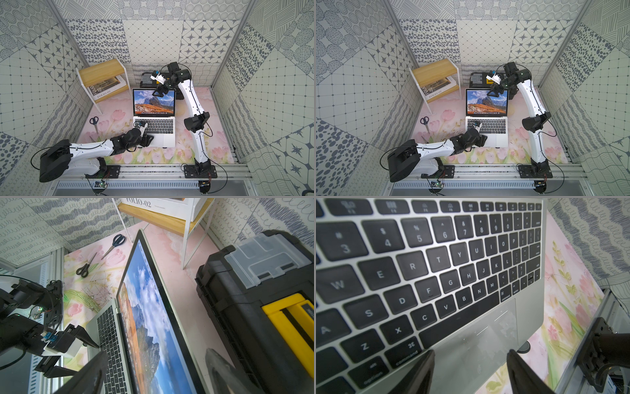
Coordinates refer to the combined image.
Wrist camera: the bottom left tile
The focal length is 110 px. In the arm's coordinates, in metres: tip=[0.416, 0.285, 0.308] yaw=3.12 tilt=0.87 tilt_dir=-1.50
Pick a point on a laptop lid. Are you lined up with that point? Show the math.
Laptop lid: at (145, 302)
Where the gripper would land if lowered straight down: (159, 352)
Offset right in the picture ≈ -0.021 m
Offset up in the picture ≈ 0.062 m
Picture right, in the arm's axes = (cos(yaw), sin(yaw)) = (cos(3.12), sin(3.12)) = (-1.000, 0.022)
Picture up, in the arm's axes = (-sin(yaw), cos(yaw)) = (-0.022, -1.000)
Move = offset right · picture right + offset up · picture up = -0.021 · (-1.000, 0.022) + 0.062 · (-0.022, -1.000) = (0.020, -0.062) m
New position = tip + move = (0.416, 0.285) + (0.020, -0.062) = (0.436, 0.223) m
Distance to move = √(0.020² + (-0.062)²) = 0.065 m
Lined up (within 0.02 m)? 0.065 ≥ 0.02, so no
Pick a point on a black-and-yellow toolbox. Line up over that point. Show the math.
Black-and-yellow toolbox: at (254, 299)
Where the gripper would land if lowered straight down: (159, 352)
Offset right in the picture ≈ 0.169 m
Offset up in the picture ≈ 0.081 m
Picture right, in the arm's axes = (cos(yaw), sin(yaw)) = (cos(3.12), sin(3.12)) = (-1.000, 0.022)
Picture up, in the arm's axes = (-sin(yaw), cos(yaw)) = (-0.022, -1.000)
Move = offset right · picture right + offset up · picture up = 0.169 · (-1.000, 0.022) + 0.081 · (-0.022, -1.000) = (-0.171, -0.077) m
New position = tip + move = (0.416, 0.285) + (-0.171, -0.077) = (0.245, 0.208) m
Distance to move = √((-0.171)² + (-0.077)²) = 0.188 m
Lined up before the move (within 0.02 m)? 0.188 ≥ 0.02, so no
